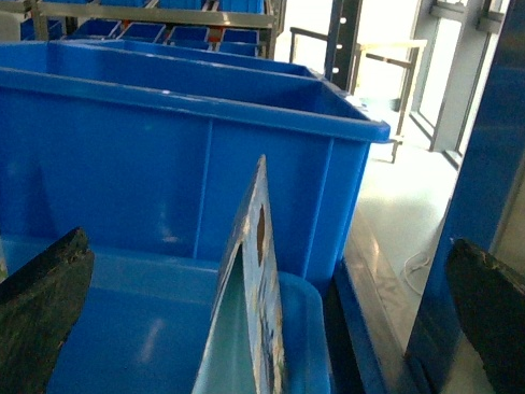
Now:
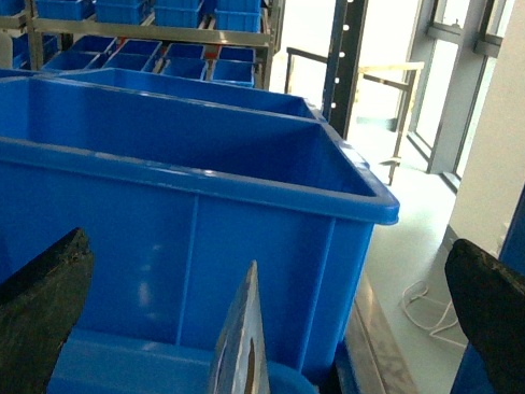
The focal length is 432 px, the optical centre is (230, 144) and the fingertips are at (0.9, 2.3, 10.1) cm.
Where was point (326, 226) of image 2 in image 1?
[326, 147]
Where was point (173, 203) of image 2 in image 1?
[190, 129]
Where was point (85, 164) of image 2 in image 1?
[110, 93]
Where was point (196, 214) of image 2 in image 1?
[210, 137]
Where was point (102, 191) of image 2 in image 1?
[126, 119]
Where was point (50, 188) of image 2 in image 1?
[79, 118]
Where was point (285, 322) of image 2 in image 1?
[290, 235]
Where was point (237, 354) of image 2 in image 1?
[247, 215]
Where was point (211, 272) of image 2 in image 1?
[223, 193]
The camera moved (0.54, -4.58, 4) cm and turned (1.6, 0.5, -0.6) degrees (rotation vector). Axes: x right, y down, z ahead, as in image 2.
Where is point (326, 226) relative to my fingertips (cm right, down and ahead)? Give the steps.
In image 1: (326, 147)
Lens distortion: small
With the camera's turn undone = (326, 147) rotated by (-1.6, -0.5, 0.6) degrees = (322, 160)
Shift in y = 160 − 226 = -66 px
Pixels from centre = 160 − 144 = 16 px
Depth = (focal length × move down − pixels from centre × move ahead) / shift = (432 × (-4.58) − 16 × 4) / (-66) = (-1978.56 − 64) / (-66) = -2042.56 / (-66) = 30.9 cm
Right of the camera = (x − centre x) × depth / focal length = (326 − 230) × 30.9 / 432 = 6.9 cm
Down from the camera = (y − centre y) × depth / focal length = (226 − 144) × 30.9 / 432 = 5.9 cm
Offset = (right, down, depth) − fingertips = (6.9, 5.9, 30.9) − (0.9, 2.3, 10.1) = (6.0, 3.6, 20.8) cm
Would closing now pinch that exact spot? no
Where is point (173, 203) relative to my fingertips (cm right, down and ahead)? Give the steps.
In image 1: (190, 129)
Lens distortion: small
With the camera's turn undone = (190, 129) rotated by (-1.6, -0.5, 0.6) degrees = (186, 141)
Shift in y = 141 − 203 = -62 px
Pixels from centre = 141 − 144 = -3 px
Depth = (focal length × move down − pixels from centre × move ahead) / shift = (432 × (-4.58) − (-3) × 4) / (-62) = (-1978.56 − (-12)) / (-62) = -1966.56 / (-62) = 31.7 cm
Right of the camera = (x − centre x) × depth / focal length = (173 − 230) × 31.7 / 432 = -4.2 cm
Down from the camera = (y − centre y) × depth / focal length = (203 − 144) × 31.7 / 432 = 4.3 cm
Offset = (right, down, depth) − fingertips = (-4.2, 4.3, 31.7) − (0.9, 2.3, 10.1) = (-5.1, 2.0, 21.6) cm
Would closing now pinch that exact spot? no
